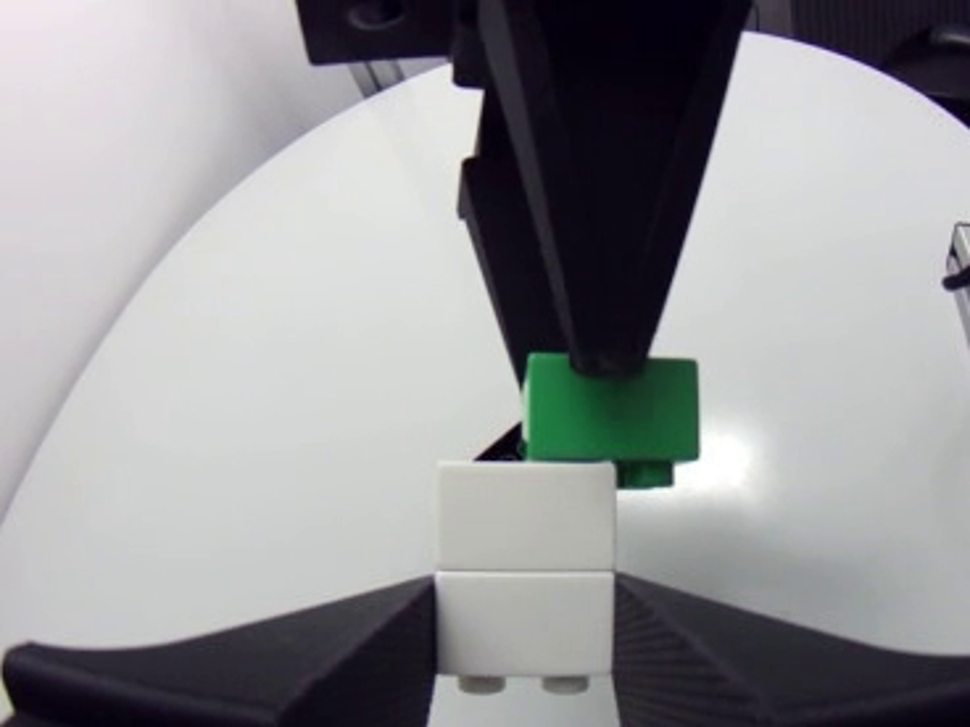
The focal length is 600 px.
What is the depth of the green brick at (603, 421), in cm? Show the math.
True size ≈ 3.3 cm
Endpoints: (524, 418), (701, 425)
Apparent size = √((701 − 524)² + (425 − 418)²) = 177 px
Distance = focal length × true size / apparent size = 600 × 3.3 / 177 = 11.2 cm
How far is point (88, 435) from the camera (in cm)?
50.5
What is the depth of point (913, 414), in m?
0.26
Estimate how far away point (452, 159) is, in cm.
55.6
